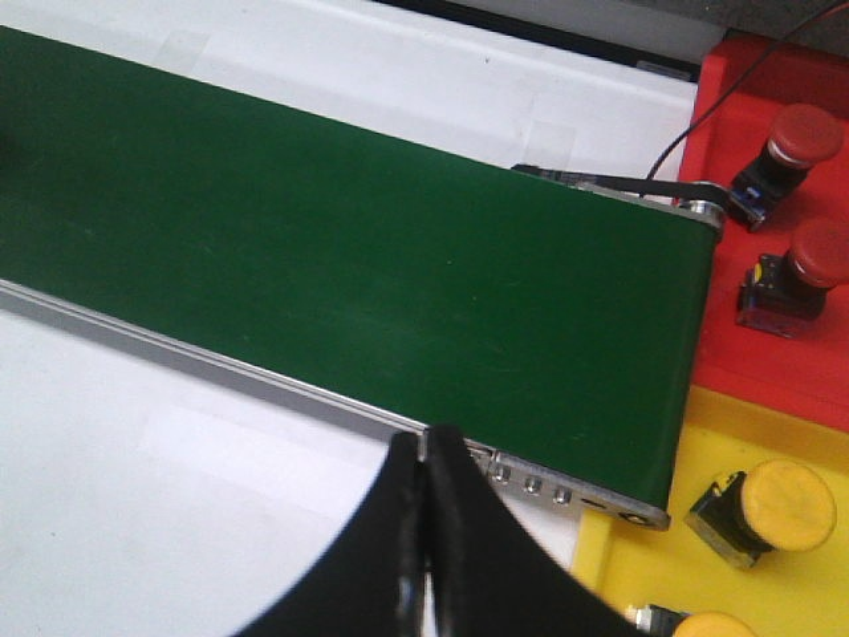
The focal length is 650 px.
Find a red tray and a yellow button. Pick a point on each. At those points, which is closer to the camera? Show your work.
Red tray: pixel (797, 377), depth ≈ 37.3 cm
Yellow button: pixel (788, 503), depth ≈ 27.9 cm
Depths: 27.9 < 37.3
Closer: yellow button
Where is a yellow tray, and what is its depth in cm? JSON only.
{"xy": [793, 593], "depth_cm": 33.0}
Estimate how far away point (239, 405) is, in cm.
37.3
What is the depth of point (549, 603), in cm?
6.5
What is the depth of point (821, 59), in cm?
41.3
